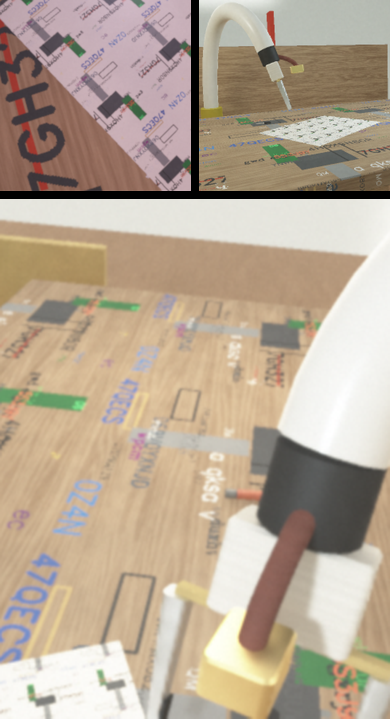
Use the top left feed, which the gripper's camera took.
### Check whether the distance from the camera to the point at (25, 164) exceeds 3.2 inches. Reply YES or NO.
YES

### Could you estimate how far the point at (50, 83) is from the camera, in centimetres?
Approximately 15.9 centimetres.

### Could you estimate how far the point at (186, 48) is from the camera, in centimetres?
16.4 centimetres.

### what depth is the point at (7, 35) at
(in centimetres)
16.6 centimetres.

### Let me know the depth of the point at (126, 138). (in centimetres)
It's roughly 15.2 centimetres from the lens.

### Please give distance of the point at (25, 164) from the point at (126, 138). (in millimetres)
The distance is about 59 millimetres.

